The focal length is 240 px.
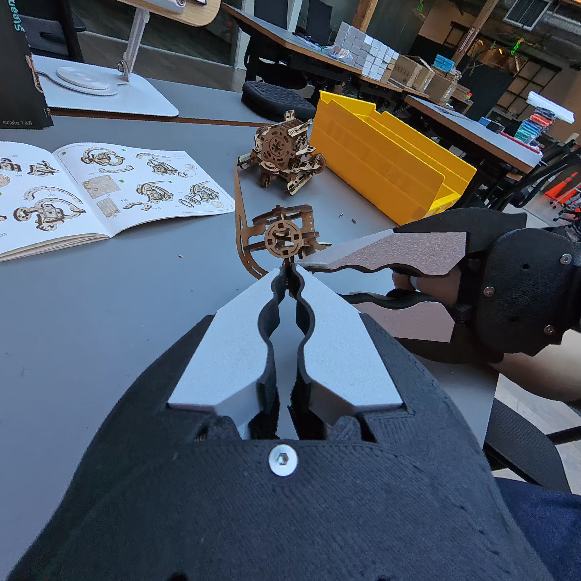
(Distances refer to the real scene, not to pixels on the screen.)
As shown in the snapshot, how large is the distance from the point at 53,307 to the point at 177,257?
9.5 cm

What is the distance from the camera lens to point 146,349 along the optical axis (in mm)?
173

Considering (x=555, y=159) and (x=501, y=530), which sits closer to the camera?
(x=501, y=530)

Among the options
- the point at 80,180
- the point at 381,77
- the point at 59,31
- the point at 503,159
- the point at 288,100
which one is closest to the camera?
the point at 80,180

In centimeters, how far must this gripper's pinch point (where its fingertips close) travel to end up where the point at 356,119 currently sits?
39.9

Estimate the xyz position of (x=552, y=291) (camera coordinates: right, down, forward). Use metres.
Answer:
(0.149, 0.001, 0.139)

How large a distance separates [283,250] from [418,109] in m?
1.74

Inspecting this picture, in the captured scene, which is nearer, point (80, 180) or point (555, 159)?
point (80, 180)

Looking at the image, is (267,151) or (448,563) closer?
(448,563)

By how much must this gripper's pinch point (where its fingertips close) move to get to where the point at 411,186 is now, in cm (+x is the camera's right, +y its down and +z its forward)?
(20.0, -15.7, 24.7)

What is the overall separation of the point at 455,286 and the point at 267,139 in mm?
307

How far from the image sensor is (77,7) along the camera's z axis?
9.951 feet

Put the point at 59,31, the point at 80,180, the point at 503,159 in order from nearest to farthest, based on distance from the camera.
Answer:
the point at 80,180 → the point at 59,31 → the point at 503,159

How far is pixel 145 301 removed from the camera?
7.67 inches

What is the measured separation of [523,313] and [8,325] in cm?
31.4

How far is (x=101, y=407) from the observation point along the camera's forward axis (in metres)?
0.14

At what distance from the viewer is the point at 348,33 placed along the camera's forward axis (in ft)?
8.17

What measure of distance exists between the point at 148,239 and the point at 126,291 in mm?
64

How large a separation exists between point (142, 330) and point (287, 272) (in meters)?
0.12

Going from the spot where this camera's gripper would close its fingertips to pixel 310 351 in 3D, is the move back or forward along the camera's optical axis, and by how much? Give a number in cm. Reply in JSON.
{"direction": "back", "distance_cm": 7.3}

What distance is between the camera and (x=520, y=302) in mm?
140

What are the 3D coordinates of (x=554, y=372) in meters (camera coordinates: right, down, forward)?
(0.271, 0.085, 0.250)

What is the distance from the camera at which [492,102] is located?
16.366 feet

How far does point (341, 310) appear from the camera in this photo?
97 mm

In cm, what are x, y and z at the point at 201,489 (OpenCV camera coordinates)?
(-1.7, 3.8, 4.6)

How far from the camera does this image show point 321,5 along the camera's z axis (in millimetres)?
2908

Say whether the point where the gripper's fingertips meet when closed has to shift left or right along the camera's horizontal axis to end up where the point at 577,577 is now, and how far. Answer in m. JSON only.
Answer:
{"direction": "right", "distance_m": 0.195}
